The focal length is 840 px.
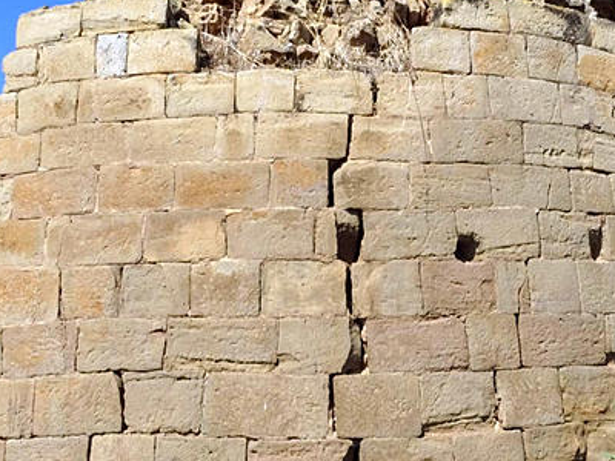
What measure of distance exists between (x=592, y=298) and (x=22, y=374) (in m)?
3.42

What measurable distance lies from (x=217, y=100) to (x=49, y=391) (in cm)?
194

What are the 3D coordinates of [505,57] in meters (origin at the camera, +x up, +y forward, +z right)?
(1.10, 5.28, 1.25)

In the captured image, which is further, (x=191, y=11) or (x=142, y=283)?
(x=191, y=11)

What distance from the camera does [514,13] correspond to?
5.37m

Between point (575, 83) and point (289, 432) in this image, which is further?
point (575, 83)

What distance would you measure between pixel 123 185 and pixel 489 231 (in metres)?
2.19

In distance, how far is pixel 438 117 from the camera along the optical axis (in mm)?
5074

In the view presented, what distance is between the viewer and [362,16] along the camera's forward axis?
569 centimetres

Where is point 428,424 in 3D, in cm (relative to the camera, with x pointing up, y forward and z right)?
(-108, 461, 67)

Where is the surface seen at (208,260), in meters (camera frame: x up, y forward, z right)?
(-0.17, 4.82, -0.57)

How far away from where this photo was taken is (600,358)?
197 inches

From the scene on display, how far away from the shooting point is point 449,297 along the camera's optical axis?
4788mm

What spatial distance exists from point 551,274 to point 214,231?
2.02m

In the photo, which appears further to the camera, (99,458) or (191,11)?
(191,11)

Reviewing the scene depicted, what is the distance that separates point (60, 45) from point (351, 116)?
1.92 metres

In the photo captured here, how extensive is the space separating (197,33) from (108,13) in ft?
1.96

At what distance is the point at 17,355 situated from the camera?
4.93 m

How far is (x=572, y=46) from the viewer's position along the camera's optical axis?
5486mm

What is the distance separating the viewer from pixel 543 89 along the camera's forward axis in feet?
17.3

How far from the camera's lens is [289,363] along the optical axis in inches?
182
